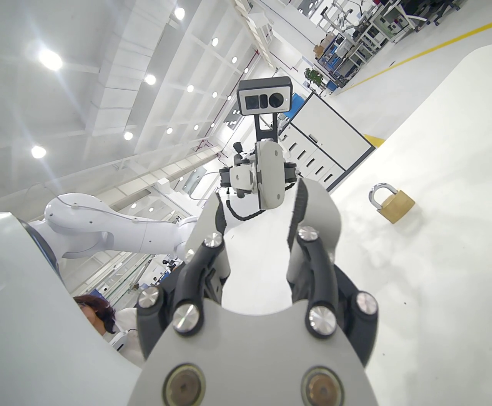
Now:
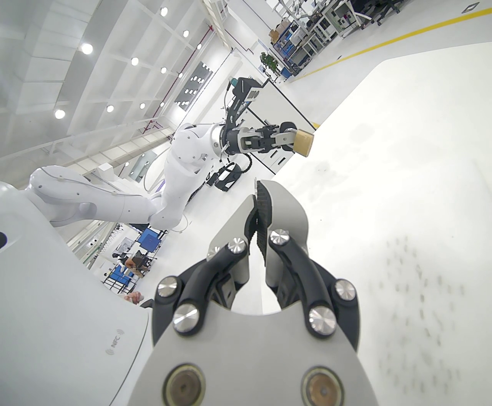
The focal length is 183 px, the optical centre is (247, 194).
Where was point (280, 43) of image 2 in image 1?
[324, 57]
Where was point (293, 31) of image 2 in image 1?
[338, 44]
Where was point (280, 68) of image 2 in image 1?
[325, 82]
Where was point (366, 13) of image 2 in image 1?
[420, 15]
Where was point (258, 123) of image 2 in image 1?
[302, 138]
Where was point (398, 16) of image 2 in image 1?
[459, 13]
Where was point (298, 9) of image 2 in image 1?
[343, 22]
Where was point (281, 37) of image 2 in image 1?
[326, 51]
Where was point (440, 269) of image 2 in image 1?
out of view
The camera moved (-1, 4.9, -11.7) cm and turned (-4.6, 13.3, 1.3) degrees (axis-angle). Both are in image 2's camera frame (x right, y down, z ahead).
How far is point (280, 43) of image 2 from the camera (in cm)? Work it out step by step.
In image 1: (324, 57)
Lens distortion: too large to triangulate
Depth ≈ 546.3 cm
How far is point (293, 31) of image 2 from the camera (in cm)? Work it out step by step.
In image 1: (338, 44)
Lens distortion: too large to triangulate
Depth ≈ 527.6 cm
